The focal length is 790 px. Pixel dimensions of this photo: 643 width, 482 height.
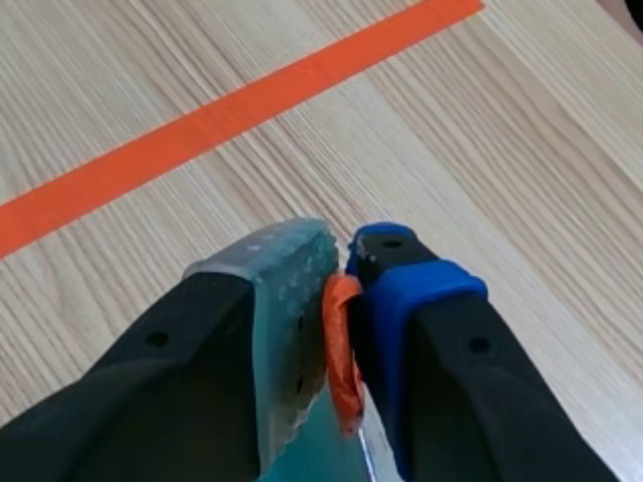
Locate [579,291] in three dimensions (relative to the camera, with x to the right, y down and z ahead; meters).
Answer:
(0.115, 0.023, 0.343)

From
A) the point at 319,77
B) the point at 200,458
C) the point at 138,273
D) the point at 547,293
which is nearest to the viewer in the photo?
the point at 200,458

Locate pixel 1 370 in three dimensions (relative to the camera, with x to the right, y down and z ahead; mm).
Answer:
(-112, 46, 294)

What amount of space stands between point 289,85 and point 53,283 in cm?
13.5

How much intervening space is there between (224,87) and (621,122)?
198 mm

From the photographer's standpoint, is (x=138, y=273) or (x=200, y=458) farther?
(x=138, y=273)

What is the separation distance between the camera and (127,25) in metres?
0.369

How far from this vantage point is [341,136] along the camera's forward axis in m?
0.360

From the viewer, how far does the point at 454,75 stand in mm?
386

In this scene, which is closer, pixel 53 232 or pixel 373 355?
pixel 373 355

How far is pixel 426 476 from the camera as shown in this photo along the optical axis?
9.9cm

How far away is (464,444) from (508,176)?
0.299m

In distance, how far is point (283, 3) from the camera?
38.8 centimetres

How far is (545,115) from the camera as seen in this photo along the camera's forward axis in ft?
1.259

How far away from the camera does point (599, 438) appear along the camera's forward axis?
0.315 metres

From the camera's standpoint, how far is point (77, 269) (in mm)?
315

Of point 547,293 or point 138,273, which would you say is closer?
point 138,273

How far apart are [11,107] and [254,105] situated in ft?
0.328

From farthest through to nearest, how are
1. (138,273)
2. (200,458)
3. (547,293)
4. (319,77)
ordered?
(319,77) > (547,293) > (138,273) > (200,458)

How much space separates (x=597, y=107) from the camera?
39.1 centimetres

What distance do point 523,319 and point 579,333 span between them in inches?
1.03

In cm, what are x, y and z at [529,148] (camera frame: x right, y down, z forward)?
(10.0, -4.5, 37.3)

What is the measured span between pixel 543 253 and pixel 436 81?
10.0 centimetres
